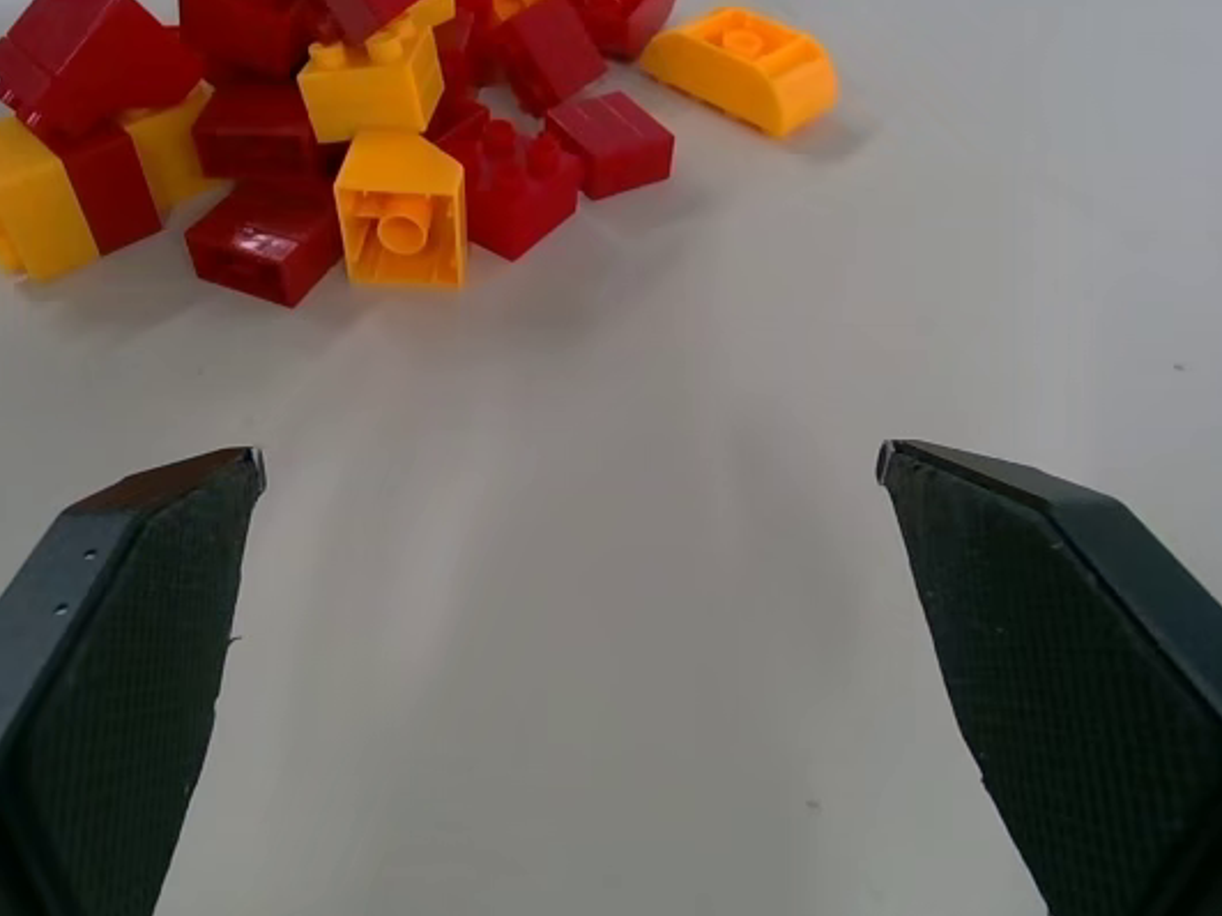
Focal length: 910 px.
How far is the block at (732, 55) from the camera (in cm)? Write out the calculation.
Real span ≈ 5.5 cm
Edges: (675, 27), (832, 105)
Apparent span = √((832 - 675)² + (105 - 27)²) = 175 px
Depth = focal length × real span / apparent span = 910 × 5.5 / 175 = 28.6 cm
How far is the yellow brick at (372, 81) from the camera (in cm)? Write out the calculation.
Real span ≈ 3.5 cm
Edges: (304, 95), (437, 68)
Apparent span = √((437 - 304)² + (95 - 68)²) = 136 px
Depth = focal length × real span / apparent span = 910 × 3.5 / 136 = 23.4 cm
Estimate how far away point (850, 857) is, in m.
0.137
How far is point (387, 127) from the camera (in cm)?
22.7
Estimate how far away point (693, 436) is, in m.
0.198
